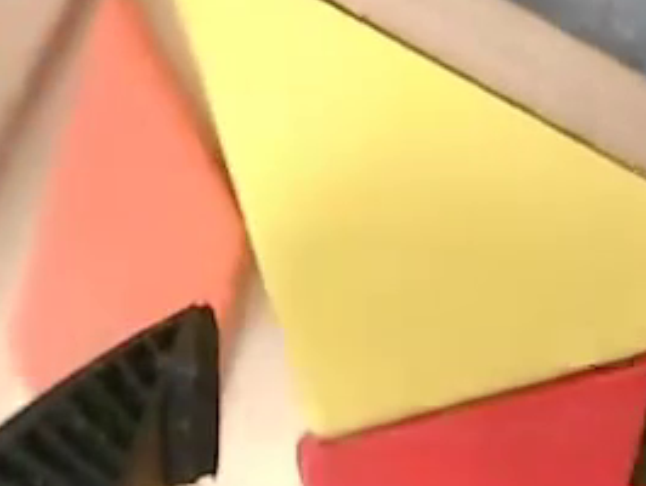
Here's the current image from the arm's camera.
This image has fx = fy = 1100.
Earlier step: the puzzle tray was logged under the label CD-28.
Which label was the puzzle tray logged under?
CD-28
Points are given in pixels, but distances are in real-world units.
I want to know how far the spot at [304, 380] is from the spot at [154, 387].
Approximately 34mm.
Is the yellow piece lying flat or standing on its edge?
Lying flat
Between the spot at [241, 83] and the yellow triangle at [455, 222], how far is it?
Roughly 32mm.
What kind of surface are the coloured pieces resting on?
A pale beige surface
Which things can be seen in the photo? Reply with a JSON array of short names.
["yellow piece", "orange-pink piece", "red piece", "black ridged gripper finger"]
